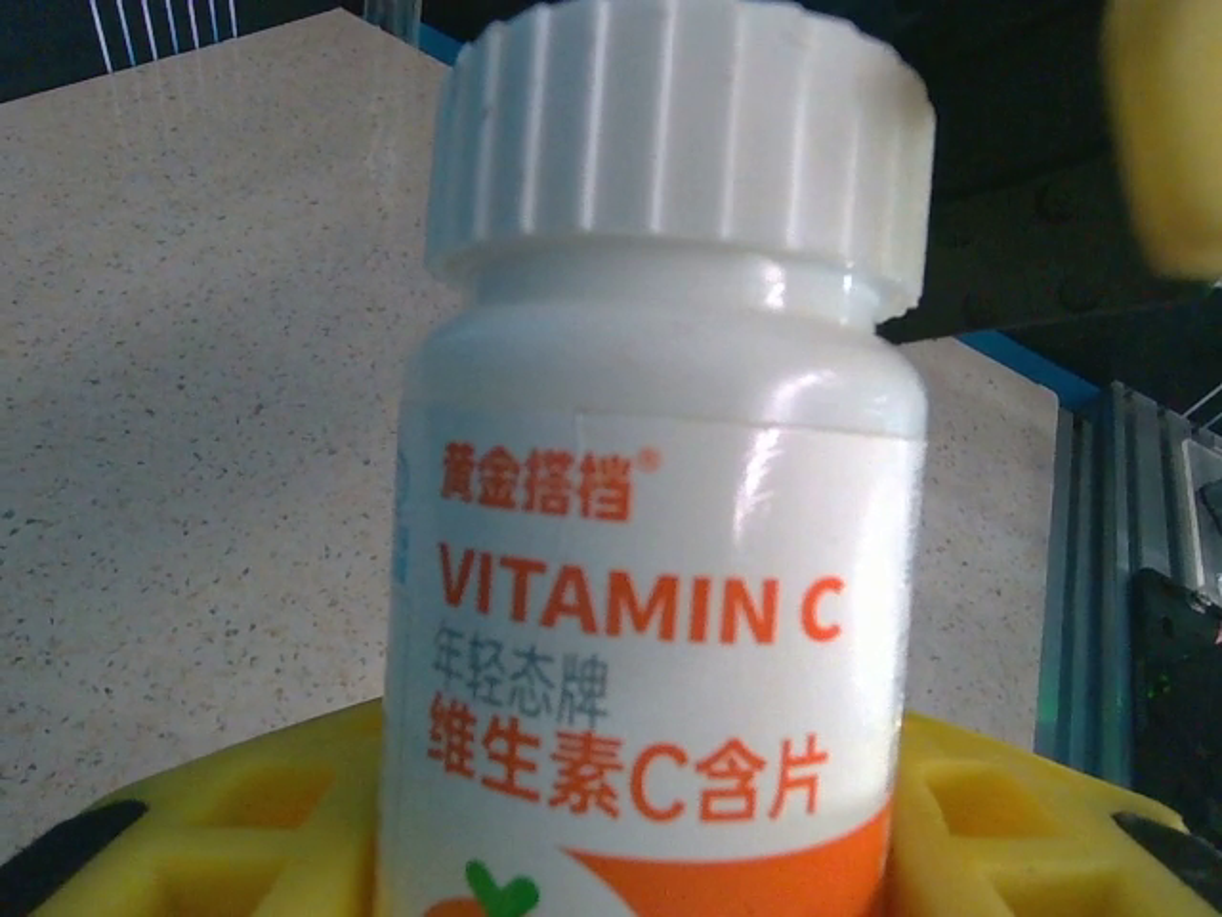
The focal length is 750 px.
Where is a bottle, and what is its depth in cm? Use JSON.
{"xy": [663, 425], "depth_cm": 4.3}
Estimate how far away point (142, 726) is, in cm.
26.9
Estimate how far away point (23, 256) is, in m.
0.388
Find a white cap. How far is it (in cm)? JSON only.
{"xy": [760, 128], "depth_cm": 5.2}
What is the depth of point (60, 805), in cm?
24.8
